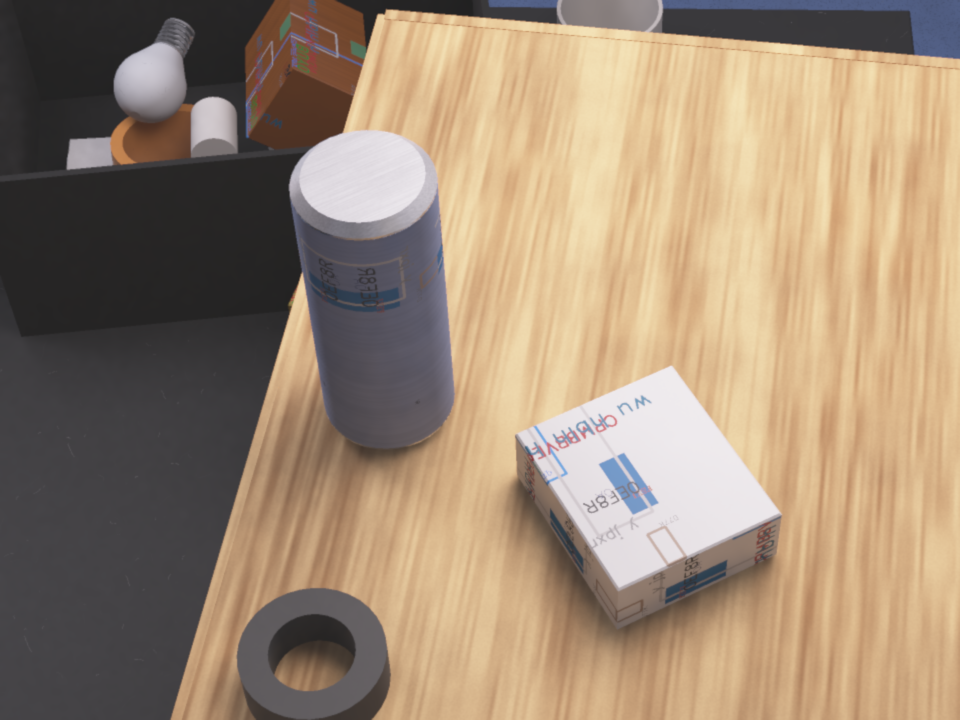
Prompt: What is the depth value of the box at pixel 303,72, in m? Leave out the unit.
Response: 1.48

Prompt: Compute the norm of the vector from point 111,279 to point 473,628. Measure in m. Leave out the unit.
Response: 0.83

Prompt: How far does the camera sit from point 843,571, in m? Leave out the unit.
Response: 0.78

